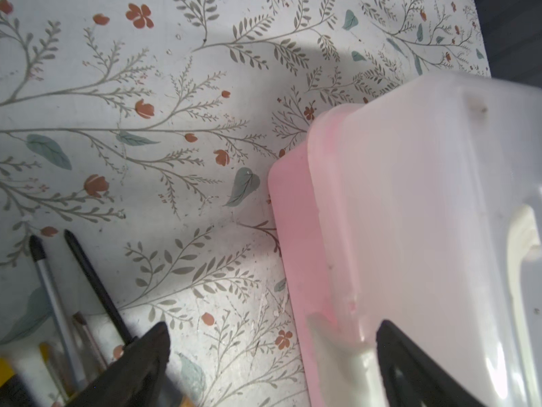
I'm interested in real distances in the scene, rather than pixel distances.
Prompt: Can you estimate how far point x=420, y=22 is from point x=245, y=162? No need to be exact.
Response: 14 inches

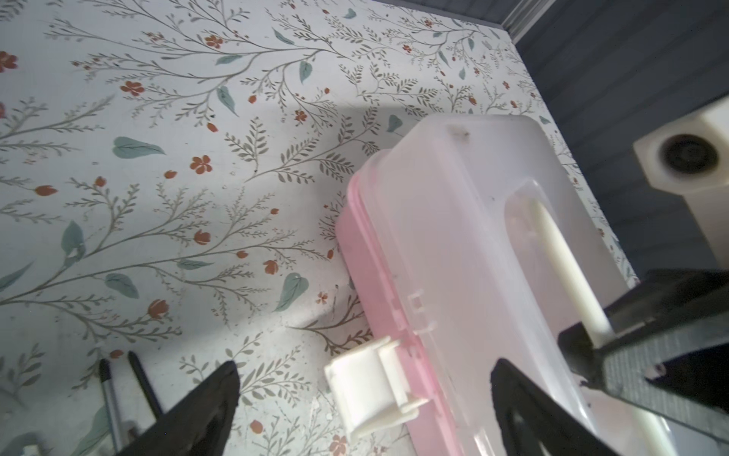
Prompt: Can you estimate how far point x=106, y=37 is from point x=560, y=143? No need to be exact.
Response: 25 inches

